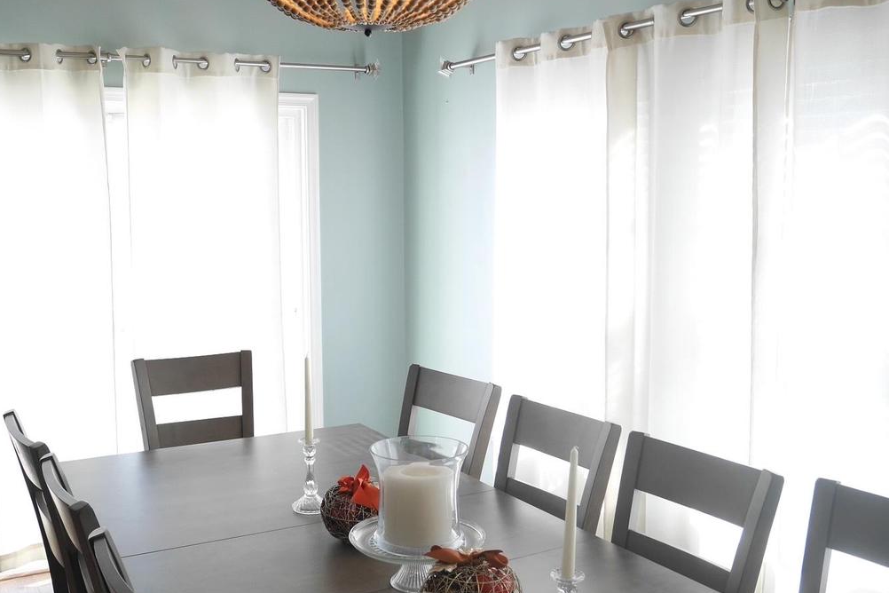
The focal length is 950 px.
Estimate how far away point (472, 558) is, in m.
1.790
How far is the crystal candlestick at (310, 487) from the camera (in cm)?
261.1
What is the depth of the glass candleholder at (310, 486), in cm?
261.1
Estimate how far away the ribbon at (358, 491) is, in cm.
231.2
